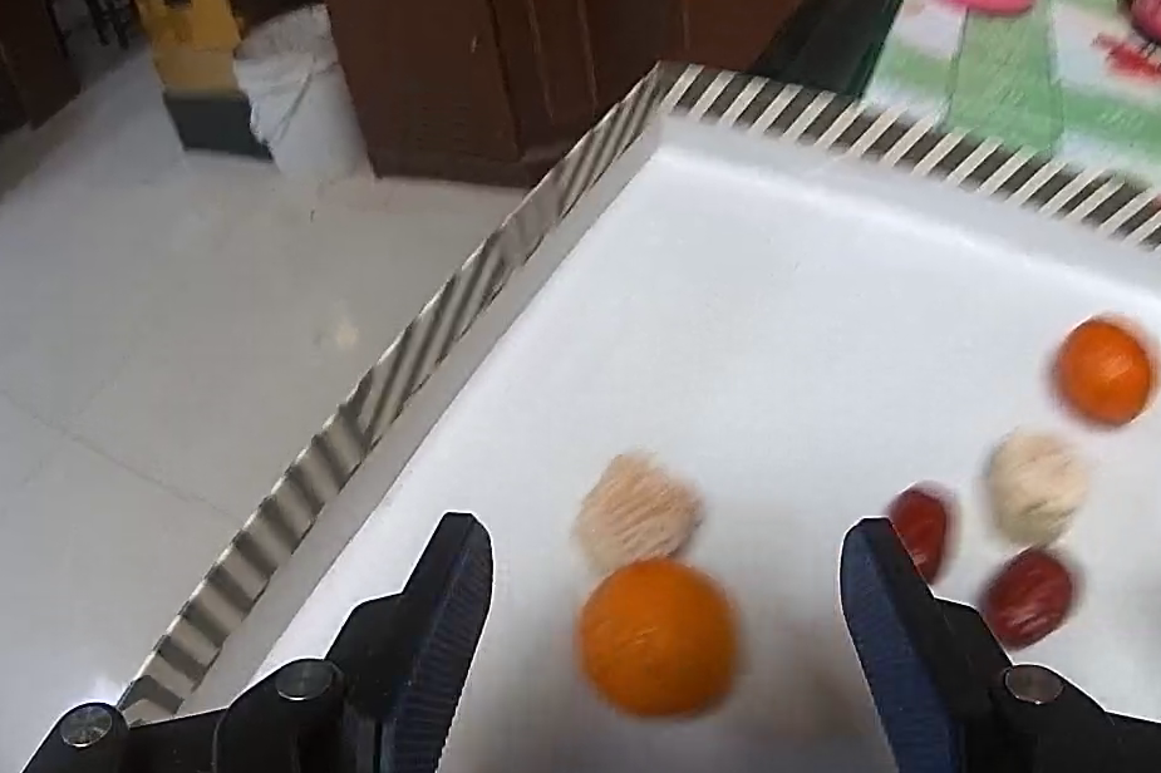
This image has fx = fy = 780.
1. Would you mind estimating how wide the orange at pixel (x=655, y=638) is?
~0.032 m
